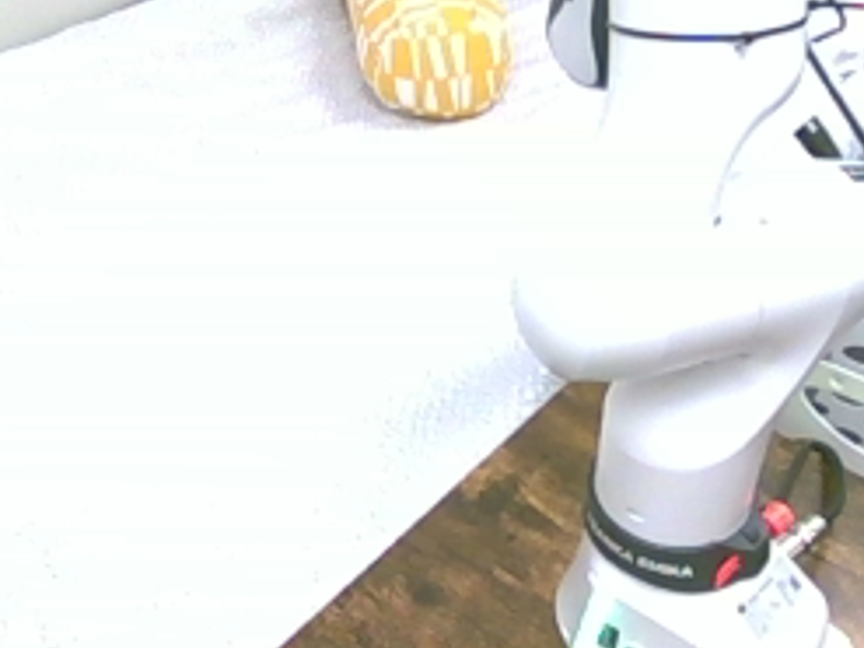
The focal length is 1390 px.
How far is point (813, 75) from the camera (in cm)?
127.4
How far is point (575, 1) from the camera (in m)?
1.103
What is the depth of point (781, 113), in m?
1.264
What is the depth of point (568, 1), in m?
1.112
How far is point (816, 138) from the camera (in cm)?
127.6
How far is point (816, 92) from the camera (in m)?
1.272
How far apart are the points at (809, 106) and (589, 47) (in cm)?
26.3
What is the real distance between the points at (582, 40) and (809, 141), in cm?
27.7
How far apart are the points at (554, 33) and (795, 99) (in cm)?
25.9
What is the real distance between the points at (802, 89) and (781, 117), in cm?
3.5
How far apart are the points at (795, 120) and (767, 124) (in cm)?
2.8
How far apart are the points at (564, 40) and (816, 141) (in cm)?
28.6
